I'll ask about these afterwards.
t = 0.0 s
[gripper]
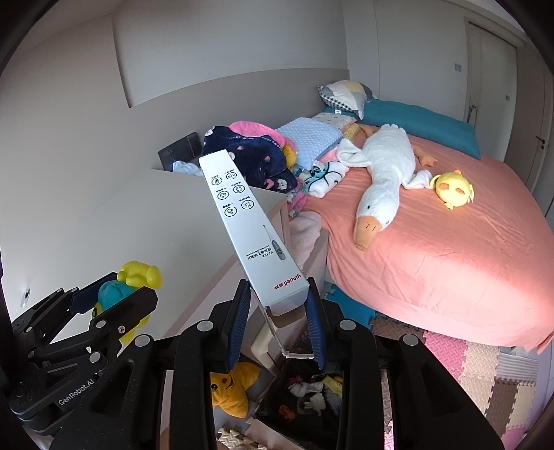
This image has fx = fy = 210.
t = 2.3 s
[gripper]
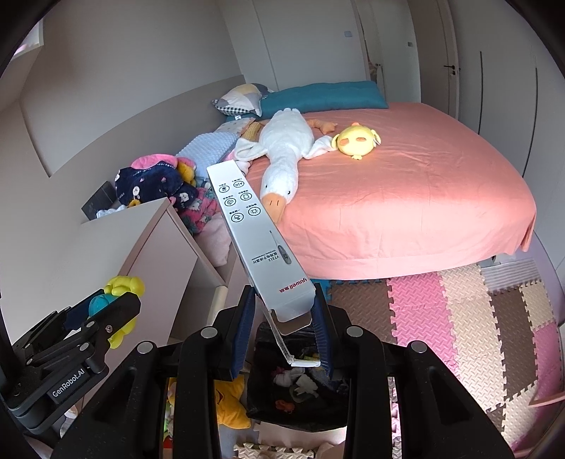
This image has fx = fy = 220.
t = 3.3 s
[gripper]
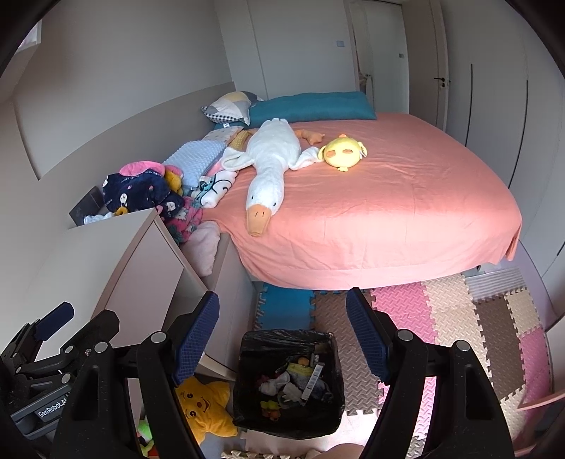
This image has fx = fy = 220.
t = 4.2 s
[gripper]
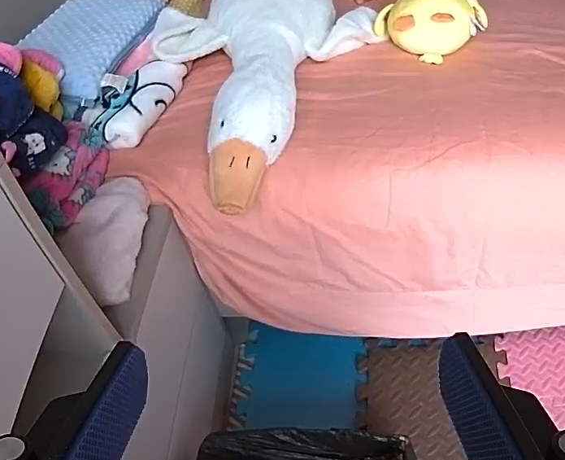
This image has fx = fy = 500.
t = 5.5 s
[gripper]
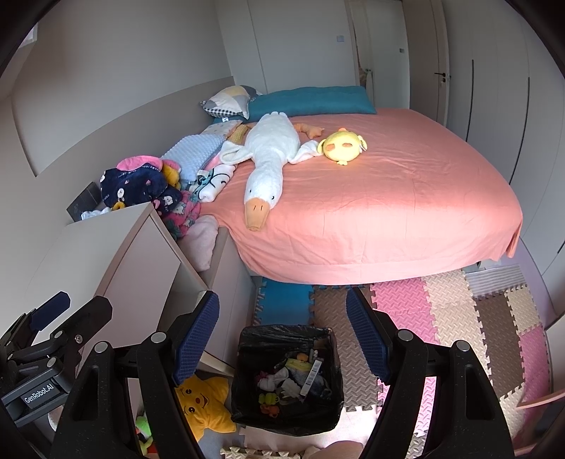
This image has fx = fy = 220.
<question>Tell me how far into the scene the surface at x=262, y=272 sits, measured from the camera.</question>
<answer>The depth is 915 millimeters.</answer>
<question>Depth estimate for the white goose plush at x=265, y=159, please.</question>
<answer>The white goose plush at x=265, y=159 sits about 841 millimeters away.</answer>
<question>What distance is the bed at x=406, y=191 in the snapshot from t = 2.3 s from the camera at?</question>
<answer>Estimated at 681 millimeters.</answer>
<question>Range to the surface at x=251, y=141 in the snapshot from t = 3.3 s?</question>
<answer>I'd estimate 1005 millimeters.</answer>
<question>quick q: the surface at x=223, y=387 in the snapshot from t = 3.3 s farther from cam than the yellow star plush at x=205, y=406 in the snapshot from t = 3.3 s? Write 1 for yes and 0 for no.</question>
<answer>1</answer>
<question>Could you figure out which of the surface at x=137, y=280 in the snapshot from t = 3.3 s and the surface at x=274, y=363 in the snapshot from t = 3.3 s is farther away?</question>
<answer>It's the surface at x=274, y=363 in the snapshot from t = 3.3 s.</answer>
